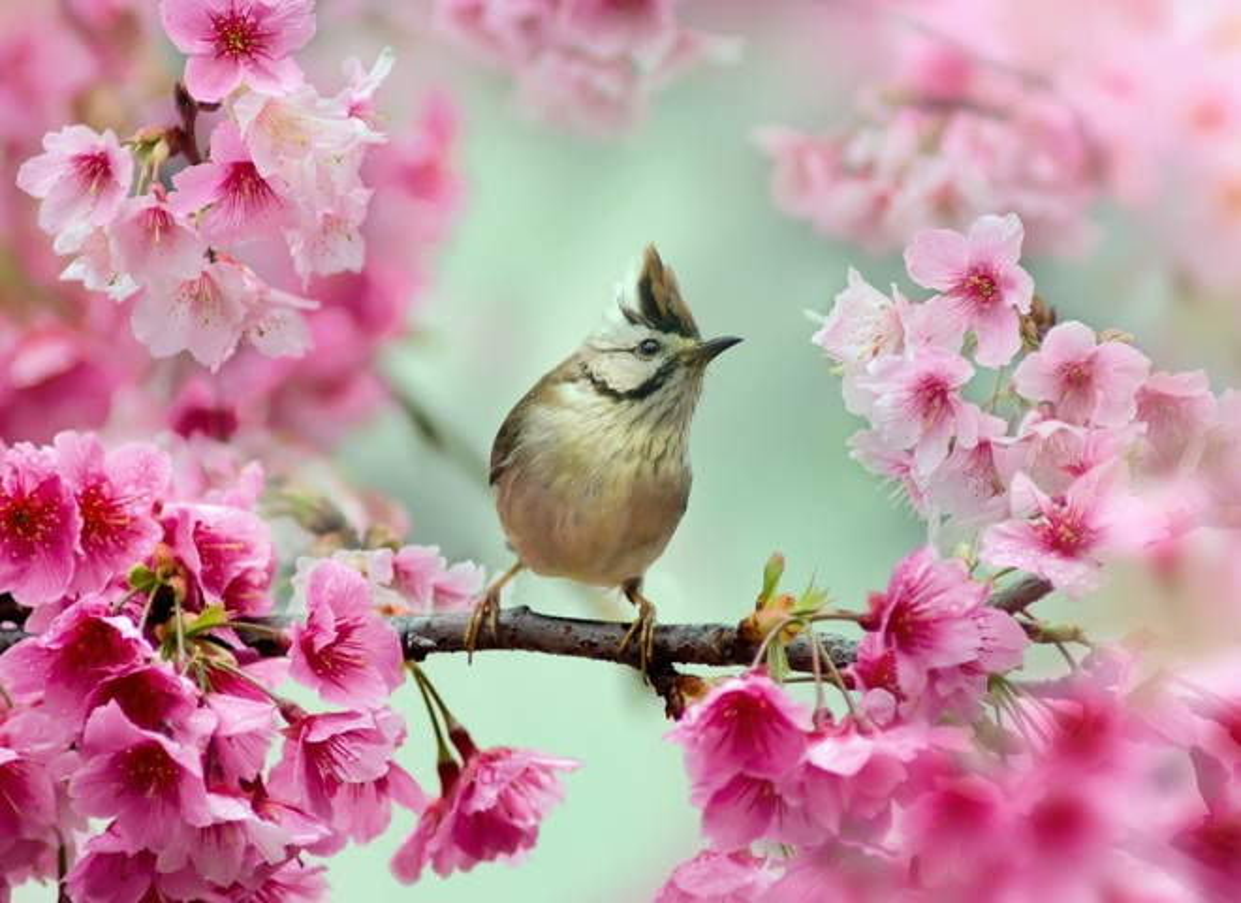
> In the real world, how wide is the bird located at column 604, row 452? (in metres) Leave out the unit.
0.05
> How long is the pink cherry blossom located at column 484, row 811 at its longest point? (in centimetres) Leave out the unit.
4
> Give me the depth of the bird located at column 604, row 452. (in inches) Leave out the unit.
22
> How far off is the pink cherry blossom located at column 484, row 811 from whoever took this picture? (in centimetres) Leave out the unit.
51
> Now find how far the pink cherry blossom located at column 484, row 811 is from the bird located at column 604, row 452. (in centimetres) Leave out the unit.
10
